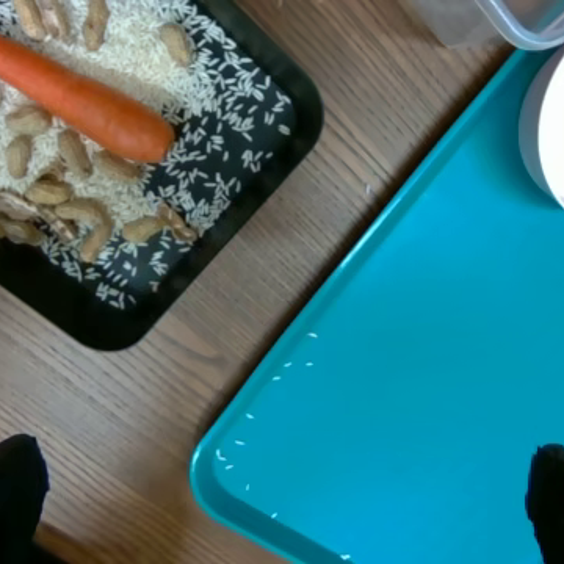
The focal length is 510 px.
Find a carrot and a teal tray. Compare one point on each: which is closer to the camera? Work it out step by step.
Carrot: pixel (118, 122), depth ≈ 25.8 cm
Teal tray: pixel (508, 331), depth ≈ 33.9 cm
Compare the depths: 25.8 < 33.9
Closer: carrot
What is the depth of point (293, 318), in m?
0.33
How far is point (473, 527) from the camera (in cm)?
38.9
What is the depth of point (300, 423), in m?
0.35
